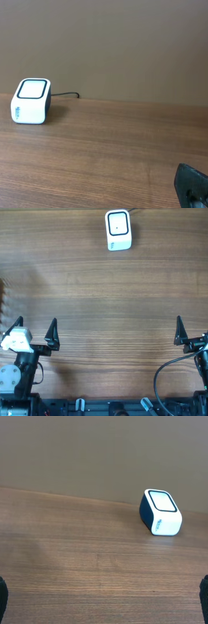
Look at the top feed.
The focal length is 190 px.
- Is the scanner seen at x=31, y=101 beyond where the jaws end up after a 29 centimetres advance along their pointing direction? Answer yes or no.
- Yes
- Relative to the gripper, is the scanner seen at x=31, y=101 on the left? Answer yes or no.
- Yes
